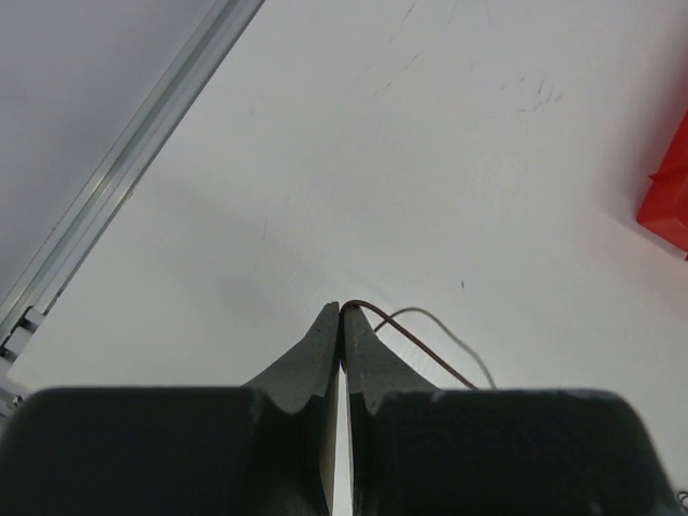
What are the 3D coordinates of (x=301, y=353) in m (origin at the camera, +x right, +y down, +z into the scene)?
(-0.010, 0.021, 0.098)

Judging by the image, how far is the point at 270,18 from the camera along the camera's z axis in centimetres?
38.4

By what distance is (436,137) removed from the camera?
0.388 metres

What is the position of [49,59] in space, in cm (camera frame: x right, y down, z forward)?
(-22.7, -15.7, 31.9)

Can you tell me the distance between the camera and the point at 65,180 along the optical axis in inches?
14.50

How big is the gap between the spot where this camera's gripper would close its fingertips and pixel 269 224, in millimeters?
236

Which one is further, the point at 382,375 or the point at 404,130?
the point at 404,130

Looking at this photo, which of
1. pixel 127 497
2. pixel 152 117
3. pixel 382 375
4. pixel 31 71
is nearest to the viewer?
pixel 127 497

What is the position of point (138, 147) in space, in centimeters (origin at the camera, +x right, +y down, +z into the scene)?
(-18.6, -10.4, 37.4)

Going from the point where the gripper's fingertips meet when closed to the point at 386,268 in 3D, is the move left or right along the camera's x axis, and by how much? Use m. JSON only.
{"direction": "right", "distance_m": 0.037}

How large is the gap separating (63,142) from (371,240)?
274 millimetres

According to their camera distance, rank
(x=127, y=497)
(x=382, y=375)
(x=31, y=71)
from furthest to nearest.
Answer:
(x=31, y=71), (x=382, y=375), (x=127, y=497)

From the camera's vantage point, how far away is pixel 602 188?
1.303 ft

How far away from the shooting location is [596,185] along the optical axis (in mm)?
397

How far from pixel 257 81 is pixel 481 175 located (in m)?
0.221

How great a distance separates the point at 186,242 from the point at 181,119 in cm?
11.1

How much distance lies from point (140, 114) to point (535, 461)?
1.421 feet

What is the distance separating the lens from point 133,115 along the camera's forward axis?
38.3cm

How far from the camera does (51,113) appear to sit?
0.328 meters

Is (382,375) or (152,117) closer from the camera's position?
(382,375)

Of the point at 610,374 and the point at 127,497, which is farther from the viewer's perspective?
the point at 610,374

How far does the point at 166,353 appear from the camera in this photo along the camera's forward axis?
1.170 ft

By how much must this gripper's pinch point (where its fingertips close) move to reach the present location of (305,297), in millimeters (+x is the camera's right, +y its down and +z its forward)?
(-33, 11, 218)

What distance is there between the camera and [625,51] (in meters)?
0.409

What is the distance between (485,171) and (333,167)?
0.140 metres

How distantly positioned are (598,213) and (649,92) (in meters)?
0.134

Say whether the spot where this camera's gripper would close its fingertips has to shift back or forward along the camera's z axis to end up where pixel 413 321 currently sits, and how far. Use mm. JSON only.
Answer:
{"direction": "forward", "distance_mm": 224}
